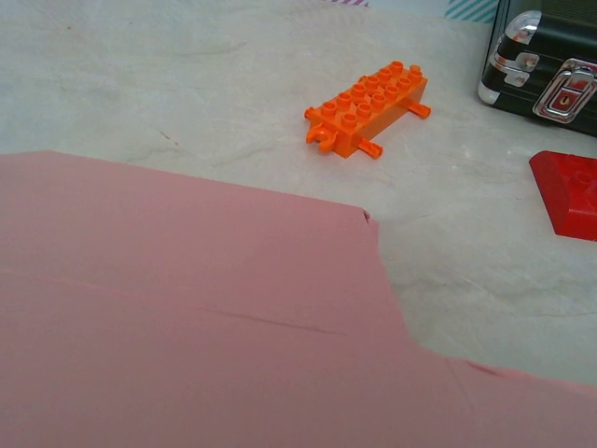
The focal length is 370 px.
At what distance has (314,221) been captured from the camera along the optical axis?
0.19 metres

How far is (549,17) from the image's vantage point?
231 millimetres

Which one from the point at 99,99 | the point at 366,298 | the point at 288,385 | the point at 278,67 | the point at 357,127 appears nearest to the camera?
the point at 288,385

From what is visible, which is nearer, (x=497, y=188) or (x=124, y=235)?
(x=124, y=235)

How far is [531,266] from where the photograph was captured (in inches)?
7.43

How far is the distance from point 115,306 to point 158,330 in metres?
0.02

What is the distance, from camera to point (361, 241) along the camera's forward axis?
18.5cm

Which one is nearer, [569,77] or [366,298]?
[366,298]

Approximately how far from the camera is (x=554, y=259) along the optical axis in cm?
19.3

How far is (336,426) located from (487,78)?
0.858 ft

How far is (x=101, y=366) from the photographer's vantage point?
0.13m

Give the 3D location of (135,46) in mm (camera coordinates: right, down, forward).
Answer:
(-131, -148, 301)

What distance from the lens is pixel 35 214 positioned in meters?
0.18

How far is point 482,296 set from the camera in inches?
6.91

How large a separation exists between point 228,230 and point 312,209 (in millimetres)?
47

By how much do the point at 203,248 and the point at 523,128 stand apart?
24.7 centimetres

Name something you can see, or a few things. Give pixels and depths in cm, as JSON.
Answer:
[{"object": "paper box", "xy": [187, 327], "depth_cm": 14.2}]

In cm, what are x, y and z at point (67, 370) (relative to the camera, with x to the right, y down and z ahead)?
(-7.9, 5.1, 12.7)
